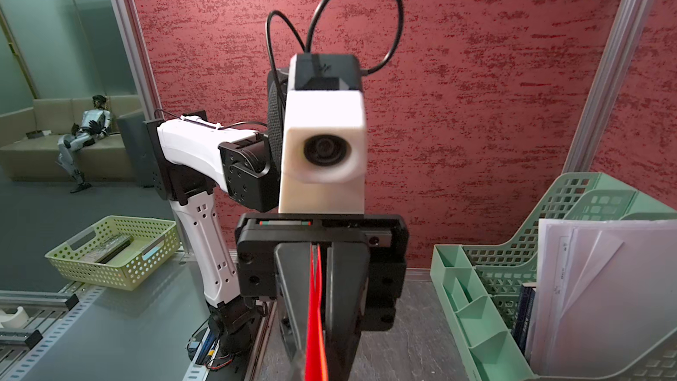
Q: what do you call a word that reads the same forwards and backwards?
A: a palindrome
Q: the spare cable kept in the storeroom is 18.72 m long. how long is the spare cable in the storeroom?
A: 18.72 m
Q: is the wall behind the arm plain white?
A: no, it's a mottled red
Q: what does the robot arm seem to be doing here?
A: it seems to be holding a thin red object in its gripper.
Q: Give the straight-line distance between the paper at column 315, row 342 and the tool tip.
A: 0.012 meters.
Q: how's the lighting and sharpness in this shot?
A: it's evenly lit and fairly clear, with the far background looking a bit softer.
